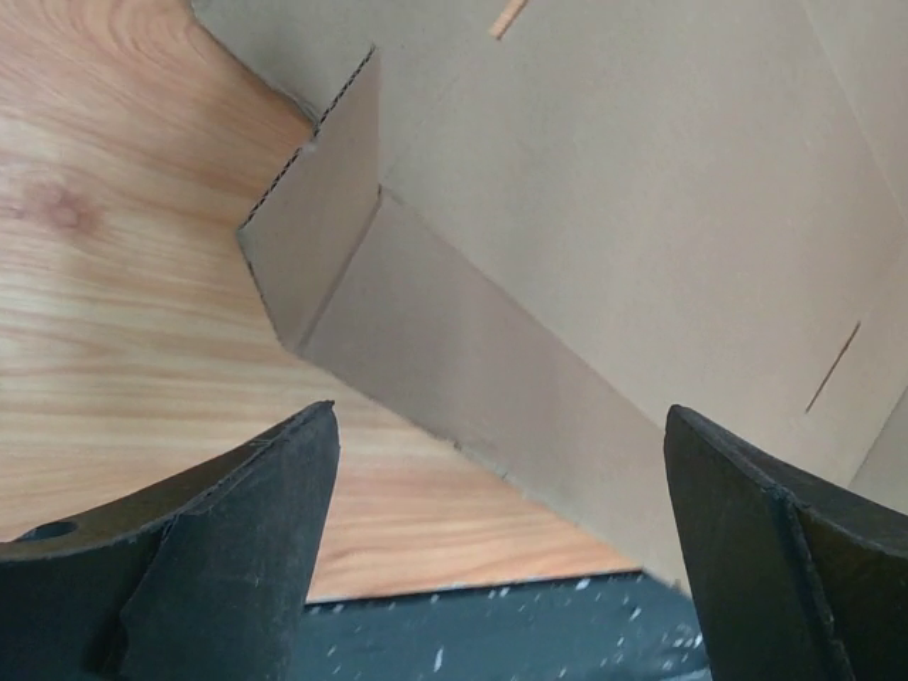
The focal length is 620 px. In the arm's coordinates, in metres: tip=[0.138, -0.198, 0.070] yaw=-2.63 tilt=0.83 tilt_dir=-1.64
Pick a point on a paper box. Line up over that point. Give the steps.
Paper box: at (605, 244)
Spot straight below the gripper: (398, 360)
Gap right in the picture ≈ 0.083 m
Gap up in the picture ≈ 0.036 m
Picture right, in the arm's axes = (cos(yaw), sin(yaw)) = (cos(-2.63), sin(-2.63)) = (-0.872, -0.490)
Picture up, in the arm's axes = (-sin(yaw), cos(yaw)) = (0.490, -0.872)
Move = gap right · picture right + gap up · picture up = 0.083 · (-0.872, -0.490) + 0.036 · (0.490, -0.872) = (-0.055, -0.072) m
Target = tip + move = (0.138, -0.198) + (-0.055, -0.072) = (0.083, -0.270) m
Length of the move = √((-0.055)² + (-0.072)²) = 0.091 m
Lined up to begin with (within 0.02 m)? 0.091 ≥ 0.02, so no
